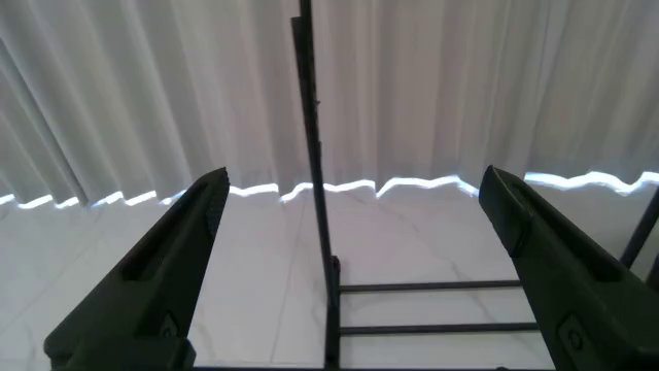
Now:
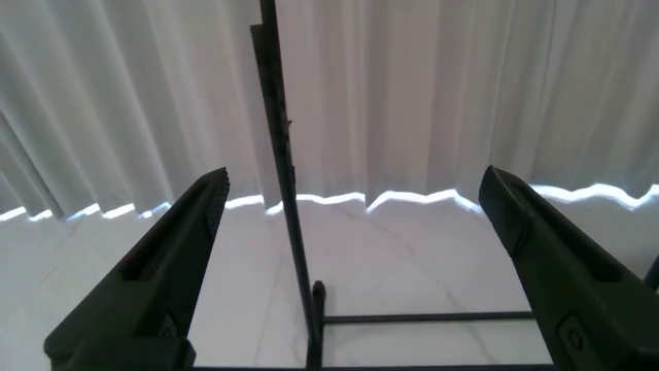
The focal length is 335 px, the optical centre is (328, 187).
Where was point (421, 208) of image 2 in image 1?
[426, 192]
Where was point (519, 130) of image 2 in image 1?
[517, 120]
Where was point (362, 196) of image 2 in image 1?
[372, 183]
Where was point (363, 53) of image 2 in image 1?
[374, 48]
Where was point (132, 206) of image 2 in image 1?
[153, 193]
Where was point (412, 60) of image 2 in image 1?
[418, 55]
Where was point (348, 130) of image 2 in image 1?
[358, 121]
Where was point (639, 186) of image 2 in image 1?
[632, 173]
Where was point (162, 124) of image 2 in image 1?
[184, 115]
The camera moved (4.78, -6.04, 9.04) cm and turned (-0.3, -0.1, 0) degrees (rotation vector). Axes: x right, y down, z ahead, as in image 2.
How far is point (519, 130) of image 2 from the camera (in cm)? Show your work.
In image 1: (517, 120)
Lens distortion: small
Corrected for the turn = (517, 120) rotated by (0.3, 0.1, 0) degrees = (518, 118)
Disparity in y = 118 − 130 = -12 px
Pixels from centre = 118 − 187 = -69 px
Depth = (focal length × move down − pixels from centre × move ahead) / disparity = (335 × (-6.04) − (-69) × 9.04) / (-12) = (-2023.4 − (-623.76)) / (-12) = -1399.64 / (-12) = 116.6 cm
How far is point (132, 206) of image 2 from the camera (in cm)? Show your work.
In image 1: (153, 193)
Lens distortion: small
Corrected for the turn = (153, 193) rotated by (0.3, 0.1, 0) degrees = (154, 191)
Disparity in x = 154 − 132 = 22 px
Pixels from centre = 154 − 328 = -174 px
Depth = (focal length × move right − pixels from centre × move ahead) / disparity = (335 × 4.78 − (-174) × 9.04) / 22 = (1601.3 − (-1572.96)) / 22 = 3174.26 / 22 = 144.3 cm
